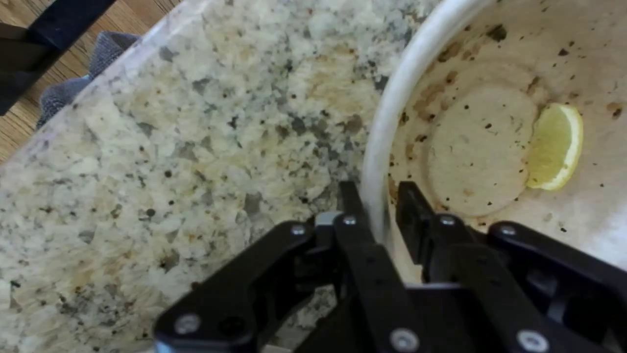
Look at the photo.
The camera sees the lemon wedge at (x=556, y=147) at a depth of 0.19 m.
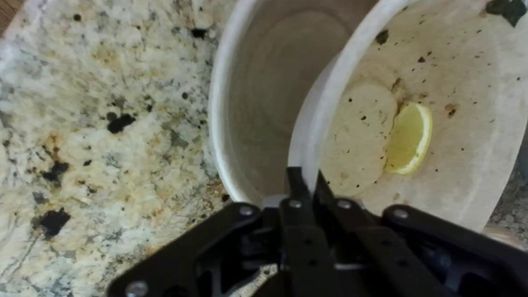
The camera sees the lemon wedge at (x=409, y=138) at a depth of 0.25 m.
